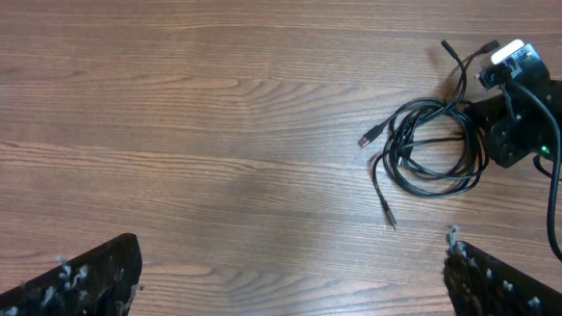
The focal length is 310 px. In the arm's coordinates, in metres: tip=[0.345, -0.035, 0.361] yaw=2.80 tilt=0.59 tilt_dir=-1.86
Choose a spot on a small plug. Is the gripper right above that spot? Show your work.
Small plug: at (371, 134)
Going straight down, the gripper lands at: (303, 200)
Error right in the picture ≈ 0.101 m
Error up in the picture ≈ 0.098 m
Picture right, in the arm's axes = (cos(yaw), sin(yaw)) = (cos(2.80), sin(2.80)) = (-0.942, 0.335)
Picture up, in the arm's axes = (-sin(yaw), cos(yaw)) = (-0.335, -0.942)
Move = error right × picture right + error up × picture up = 0.101 × (-0.942, 0.335) + 0.098 × (-0.335, -0.942) = (-0.128, -0.058) m
Goal = tip + move = (0.345, -0.035) + (-0.128, -0.058) = (0.217, -0.093) m
Distance to move = √((-0.128)² + (-0.058)²) = 0.141 m
Lined up (within 0.02 m)? 0.141 ≥ 0.02, so no
